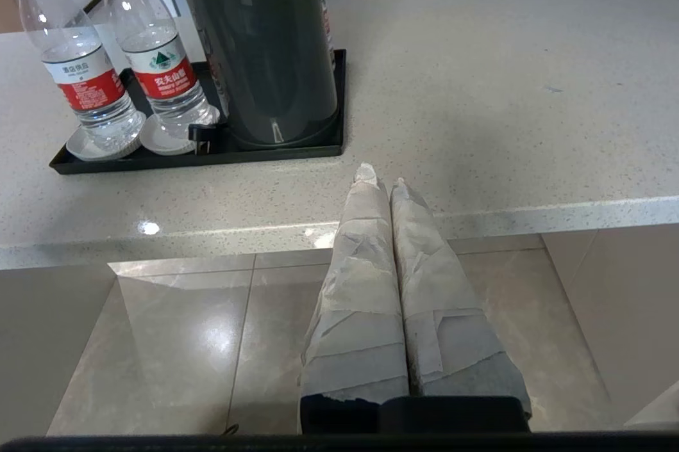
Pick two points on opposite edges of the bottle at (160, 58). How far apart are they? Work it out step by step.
Actual span ~ 5.8 cm
Opposite edges: (134, 71), (183, 47)
Apparent span = sqrt((183 - 134)**2 + (71 - 47)**2) = 55 px
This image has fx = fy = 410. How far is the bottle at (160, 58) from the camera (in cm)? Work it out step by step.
Depth = focal length * actual span / apparent span = 410 * 5.8 / 55 = 43.2 cm
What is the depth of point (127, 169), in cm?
45.4
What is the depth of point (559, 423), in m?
1.072
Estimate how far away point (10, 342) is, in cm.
104.8
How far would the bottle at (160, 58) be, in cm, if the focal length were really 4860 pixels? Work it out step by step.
Depth = focal length * actual span / apparent span = 4860 * 5.8 / 55 = 512.5 cm
